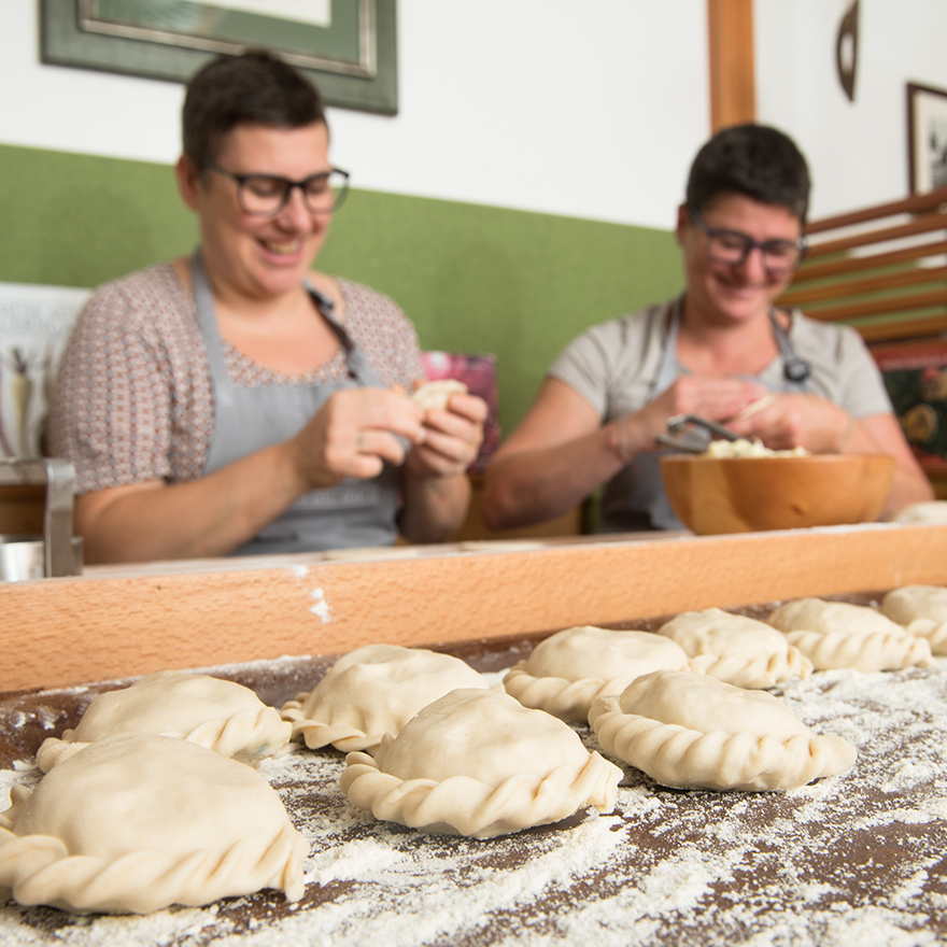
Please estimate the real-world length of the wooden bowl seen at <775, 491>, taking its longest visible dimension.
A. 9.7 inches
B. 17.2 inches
A
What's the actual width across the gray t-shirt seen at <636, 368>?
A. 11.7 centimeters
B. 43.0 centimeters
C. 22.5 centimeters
B
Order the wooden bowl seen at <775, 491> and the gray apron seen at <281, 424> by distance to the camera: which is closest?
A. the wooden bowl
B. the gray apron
A
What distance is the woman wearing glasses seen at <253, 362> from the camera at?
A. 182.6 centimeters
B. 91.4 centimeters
A
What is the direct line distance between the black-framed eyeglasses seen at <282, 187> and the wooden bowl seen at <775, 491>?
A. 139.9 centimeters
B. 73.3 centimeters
B
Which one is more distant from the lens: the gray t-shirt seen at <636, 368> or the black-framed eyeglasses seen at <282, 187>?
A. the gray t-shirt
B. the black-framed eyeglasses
A
